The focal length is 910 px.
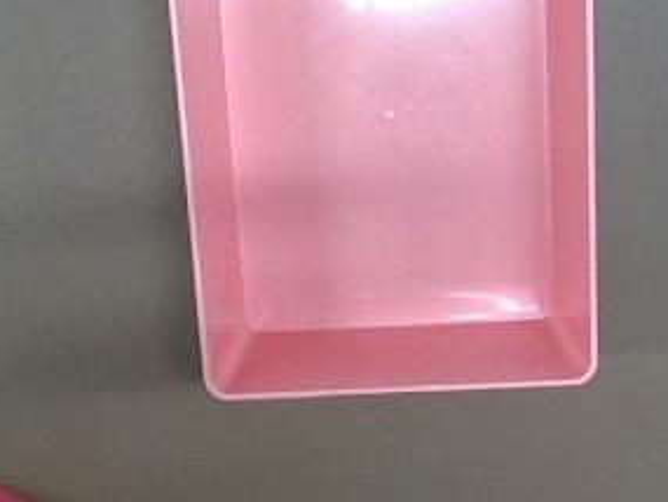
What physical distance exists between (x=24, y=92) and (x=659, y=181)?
44.5 cm

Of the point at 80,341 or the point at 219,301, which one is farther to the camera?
the point at 80,341

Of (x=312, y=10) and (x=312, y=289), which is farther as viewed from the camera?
(x=312, y=289)

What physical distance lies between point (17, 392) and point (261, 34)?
1.060 feet

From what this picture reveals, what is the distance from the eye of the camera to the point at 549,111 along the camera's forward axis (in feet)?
1.981

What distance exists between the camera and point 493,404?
2.175 ft

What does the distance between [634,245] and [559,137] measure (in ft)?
0.332

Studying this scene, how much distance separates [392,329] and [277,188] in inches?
5.07

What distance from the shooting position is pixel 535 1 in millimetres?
594

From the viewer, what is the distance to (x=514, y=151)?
619mm

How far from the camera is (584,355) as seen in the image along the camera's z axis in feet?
1.821

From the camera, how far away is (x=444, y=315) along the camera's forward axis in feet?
2.134

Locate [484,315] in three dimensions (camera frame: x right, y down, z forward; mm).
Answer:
(107, 46, 648)

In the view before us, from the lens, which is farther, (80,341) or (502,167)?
(80,341)

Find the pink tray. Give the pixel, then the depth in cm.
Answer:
(380, 116), 62.1 cm

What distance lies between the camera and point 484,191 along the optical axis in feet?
2.057

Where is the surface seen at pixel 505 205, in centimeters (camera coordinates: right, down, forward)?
(11.9, -3.2, 62.8)

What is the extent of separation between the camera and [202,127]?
566 mm
